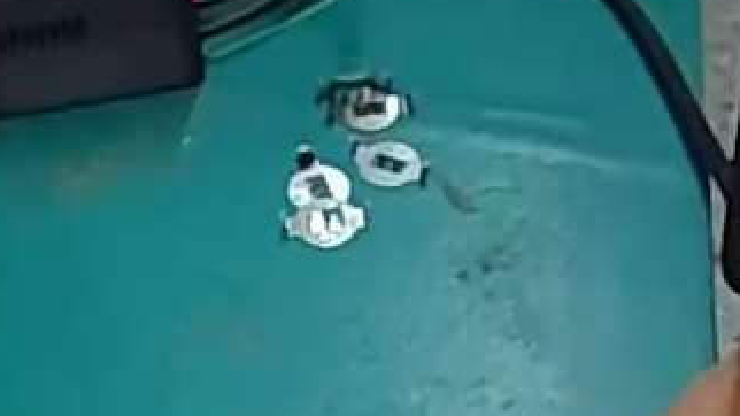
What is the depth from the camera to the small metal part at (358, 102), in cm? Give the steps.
Edge pixels: (317, 105), (412, 102)
Actual size across the line of sight ≈ 2.7 cm
Size in the image = √((412 - 317)² + (105 - 102)²) = 95 px
Focal length ≈ 1410 px
Depth = focal length × actual size / size in the image = 1410 × 2.7 / 95 = 40.1 cm
